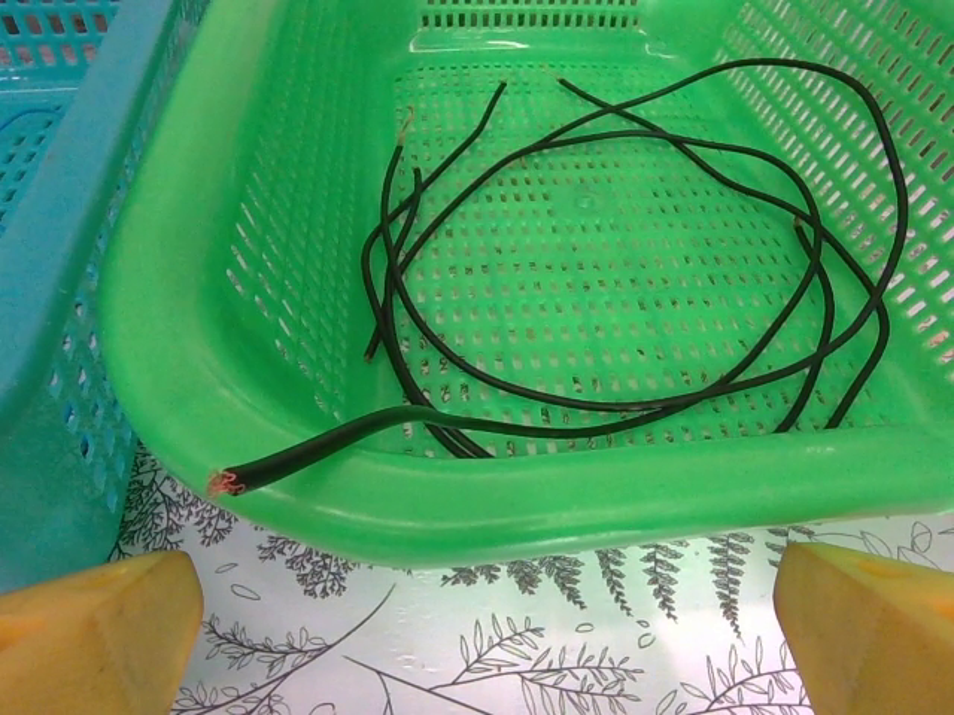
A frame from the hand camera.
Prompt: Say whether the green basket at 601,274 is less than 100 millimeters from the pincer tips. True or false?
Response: False

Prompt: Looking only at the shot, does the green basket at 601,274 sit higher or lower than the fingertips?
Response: Higher

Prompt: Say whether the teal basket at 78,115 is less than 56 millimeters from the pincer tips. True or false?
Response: False

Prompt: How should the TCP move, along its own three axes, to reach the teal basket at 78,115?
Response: Left: 80 millimeters / up: 67 millimeters / forward: 54 millimeters

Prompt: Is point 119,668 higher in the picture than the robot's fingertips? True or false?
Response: False

